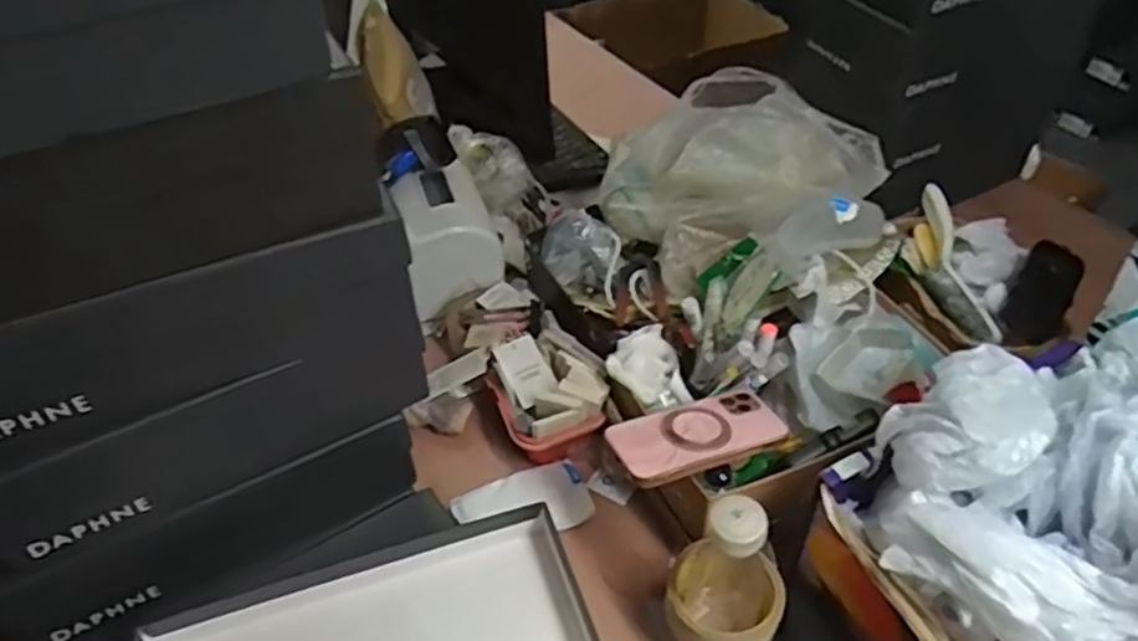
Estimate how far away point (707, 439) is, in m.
0.659
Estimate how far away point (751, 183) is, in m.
0.830
